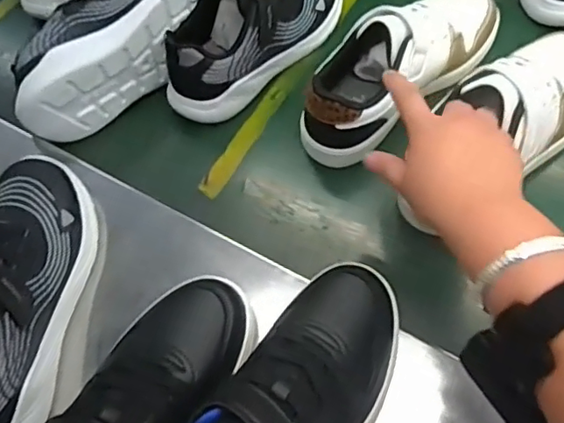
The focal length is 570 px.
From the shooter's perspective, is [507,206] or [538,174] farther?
[538,174]

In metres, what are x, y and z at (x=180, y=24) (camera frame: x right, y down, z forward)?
(-0.094, -0.178, 0.536)

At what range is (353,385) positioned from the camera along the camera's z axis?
1.236 feet

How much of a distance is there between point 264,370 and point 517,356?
5.70 inches

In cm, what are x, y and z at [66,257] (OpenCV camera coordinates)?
(-16.1, 3.3, 45.4)

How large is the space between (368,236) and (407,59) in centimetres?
15.6

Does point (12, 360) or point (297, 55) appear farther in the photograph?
point (297, 55)

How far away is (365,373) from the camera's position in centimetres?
38.3

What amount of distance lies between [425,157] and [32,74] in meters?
0.37

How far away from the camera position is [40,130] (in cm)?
54.6

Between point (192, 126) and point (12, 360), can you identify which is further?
point (192, 126)

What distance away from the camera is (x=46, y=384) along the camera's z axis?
16.77 inches

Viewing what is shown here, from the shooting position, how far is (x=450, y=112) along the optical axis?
1.284 ft

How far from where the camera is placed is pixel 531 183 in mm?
495

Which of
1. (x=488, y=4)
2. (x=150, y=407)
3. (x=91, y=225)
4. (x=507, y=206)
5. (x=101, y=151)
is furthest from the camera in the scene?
(x=101, y=151)

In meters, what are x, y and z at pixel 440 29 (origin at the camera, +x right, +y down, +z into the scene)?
(0.142, -0.164, 0.489)

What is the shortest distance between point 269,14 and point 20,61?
0.764 ft

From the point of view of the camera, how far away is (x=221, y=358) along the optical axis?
39.6cm

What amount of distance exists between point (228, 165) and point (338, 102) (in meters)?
0.14

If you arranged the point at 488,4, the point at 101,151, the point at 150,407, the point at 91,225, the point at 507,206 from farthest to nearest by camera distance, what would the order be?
the point at 101,151
the point at 488,4
the point at 91,225
the point at 150,407
the point at 507,206

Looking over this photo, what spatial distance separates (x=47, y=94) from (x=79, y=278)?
0.17 m

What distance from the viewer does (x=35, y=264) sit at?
0.43 m

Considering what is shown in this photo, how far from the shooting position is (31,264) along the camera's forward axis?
1.398ft
